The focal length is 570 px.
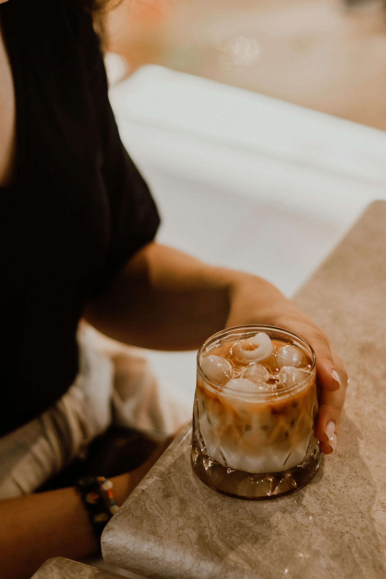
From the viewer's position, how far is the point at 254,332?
58 centimetres

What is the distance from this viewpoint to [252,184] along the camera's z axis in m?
2.81

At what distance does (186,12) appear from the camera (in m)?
4.92

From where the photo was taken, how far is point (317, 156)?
2.81 m

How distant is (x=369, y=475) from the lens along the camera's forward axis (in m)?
0.54

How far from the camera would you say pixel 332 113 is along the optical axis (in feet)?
11.0

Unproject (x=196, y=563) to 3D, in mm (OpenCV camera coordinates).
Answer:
(3, 221, 462)

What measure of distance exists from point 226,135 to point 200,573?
270 centimetres

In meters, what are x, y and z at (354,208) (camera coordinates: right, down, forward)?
(0.72, -0.36, 2.54)

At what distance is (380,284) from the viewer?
832 millimetres

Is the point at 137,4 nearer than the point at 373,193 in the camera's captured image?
Yes

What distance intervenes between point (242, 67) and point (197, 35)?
0.70 m

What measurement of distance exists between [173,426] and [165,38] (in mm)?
3959

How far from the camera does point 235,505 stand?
0.51m

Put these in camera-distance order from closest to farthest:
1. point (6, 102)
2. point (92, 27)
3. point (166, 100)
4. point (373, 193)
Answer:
1. point (6, 102)
2. point (92, 27)
3. point (373, 193)
4. point (166, 100)

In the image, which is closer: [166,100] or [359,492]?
[359,492]

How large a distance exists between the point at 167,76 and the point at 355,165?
1451 mm

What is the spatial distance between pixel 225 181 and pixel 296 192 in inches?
13.6

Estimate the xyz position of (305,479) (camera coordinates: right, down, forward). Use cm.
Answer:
(10, 17, 53)

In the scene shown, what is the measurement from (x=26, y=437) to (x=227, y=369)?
451 millimetres

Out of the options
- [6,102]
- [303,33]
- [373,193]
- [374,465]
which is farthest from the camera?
[303,33]

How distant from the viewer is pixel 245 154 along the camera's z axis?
2.93m

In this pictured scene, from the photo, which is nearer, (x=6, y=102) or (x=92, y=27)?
(x=6, y=102)
